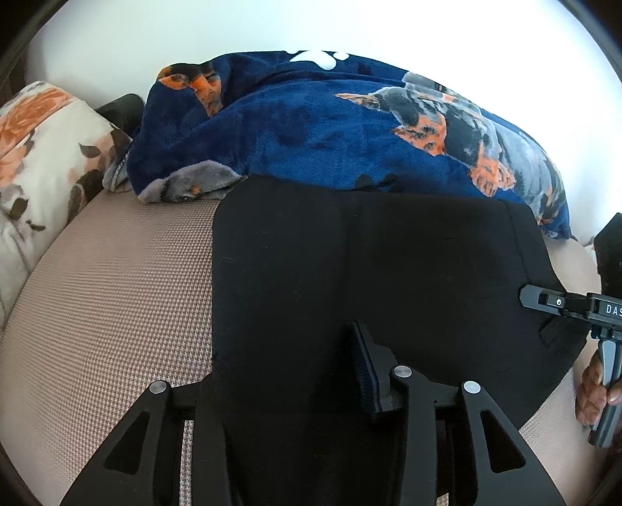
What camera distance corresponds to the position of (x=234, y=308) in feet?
0.347

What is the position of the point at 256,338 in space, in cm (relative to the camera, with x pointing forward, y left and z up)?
(9.8, 2.4, -3.2)

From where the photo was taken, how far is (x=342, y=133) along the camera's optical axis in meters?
0.187

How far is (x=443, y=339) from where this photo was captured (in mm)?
118

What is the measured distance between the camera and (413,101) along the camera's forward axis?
0.659 feet

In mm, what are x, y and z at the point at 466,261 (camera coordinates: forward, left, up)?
(150, -114, 2)

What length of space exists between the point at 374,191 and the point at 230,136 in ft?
0.461

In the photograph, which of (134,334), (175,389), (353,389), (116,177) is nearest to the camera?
(175,389)

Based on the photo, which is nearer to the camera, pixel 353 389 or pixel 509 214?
pixel 353 389

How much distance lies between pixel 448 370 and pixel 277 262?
0.373 feet

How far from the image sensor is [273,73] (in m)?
0.213

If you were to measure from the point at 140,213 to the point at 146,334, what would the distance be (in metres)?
0.142

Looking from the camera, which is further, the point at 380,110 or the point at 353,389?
the point at 380,110

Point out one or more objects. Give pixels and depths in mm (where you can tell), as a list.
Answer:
- rumpled blue fleece blanket (311, 129): 183 mm
- beige woven bed sheet (116, 292): 131 mm
- floral pillow (39, 148)

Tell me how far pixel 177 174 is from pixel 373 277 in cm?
19.1

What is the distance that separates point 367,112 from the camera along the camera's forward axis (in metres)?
0.187

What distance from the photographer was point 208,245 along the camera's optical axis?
0.175 meters

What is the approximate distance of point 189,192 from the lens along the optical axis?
7.75 inches
